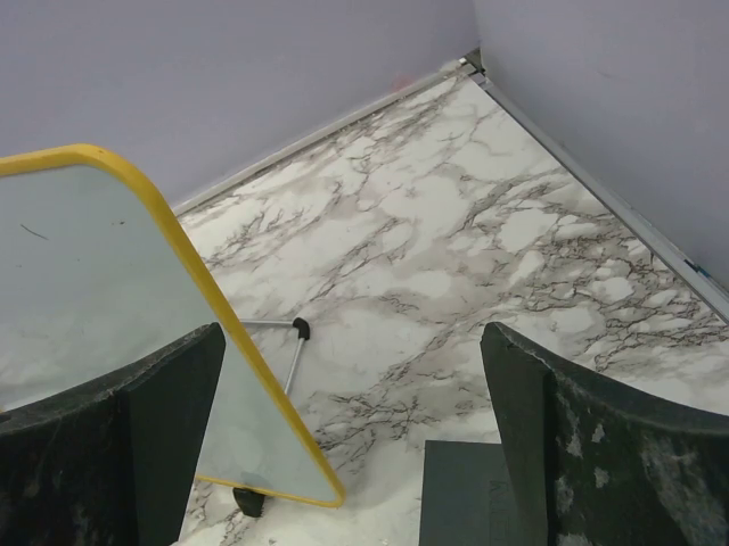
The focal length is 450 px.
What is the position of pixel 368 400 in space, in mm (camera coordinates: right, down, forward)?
(0, 105, 376)

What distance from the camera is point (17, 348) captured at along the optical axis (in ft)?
0.777

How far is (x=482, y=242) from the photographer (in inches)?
16.86

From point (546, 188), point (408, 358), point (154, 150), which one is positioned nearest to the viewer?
point (408, 358)

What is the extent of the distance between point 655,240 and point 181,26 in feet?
1.716

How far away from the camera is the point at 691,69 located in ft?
0.999

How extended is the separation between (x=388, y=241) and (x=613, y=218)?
0.210 meters

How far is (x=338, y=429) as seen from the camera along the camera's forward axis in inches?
14.56

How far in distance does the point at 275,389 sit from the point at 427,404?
0.543ft

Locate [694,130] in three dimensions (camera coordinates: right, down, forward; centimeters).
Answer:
(24.1, -10.8, 32.6)

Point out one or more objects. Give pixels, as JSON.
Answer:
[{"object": "wire prop", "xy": [300, 329]}]

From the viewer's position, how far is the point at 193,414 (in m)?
0.123

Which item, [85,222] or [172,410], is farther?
[85,222]

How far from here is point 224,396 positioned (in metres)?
0.250

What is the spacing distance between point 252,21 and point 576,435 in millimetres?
555

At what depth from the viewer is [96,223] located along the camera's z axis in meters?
0.178

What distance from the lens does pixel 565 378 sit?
9.5 cm

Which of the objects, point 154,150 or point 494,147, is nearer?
point 494,147
